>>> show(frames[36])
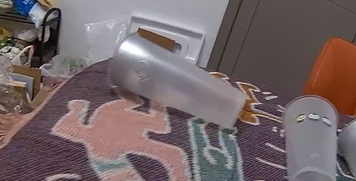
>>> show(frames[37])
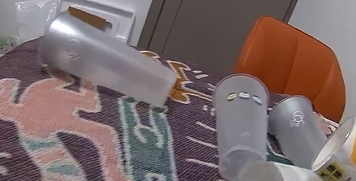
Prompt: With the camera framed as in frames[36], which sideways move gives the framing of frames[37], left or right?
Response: right

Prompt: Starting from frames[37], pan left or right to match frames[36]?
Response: left

